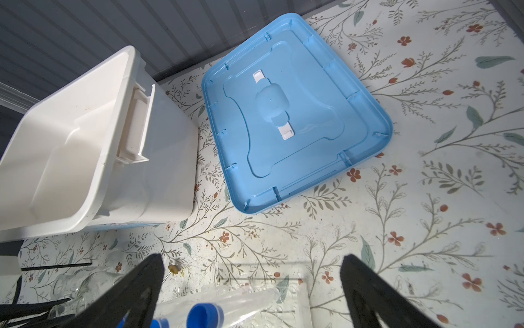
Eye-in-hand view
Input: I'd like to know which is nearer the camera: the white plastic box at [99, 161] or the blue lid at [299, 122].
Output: white plastic box
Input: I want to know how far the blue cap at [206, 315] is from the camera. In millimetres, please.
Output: 107
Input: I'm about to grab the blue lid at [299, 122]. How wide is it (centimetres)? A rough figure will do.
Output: 25
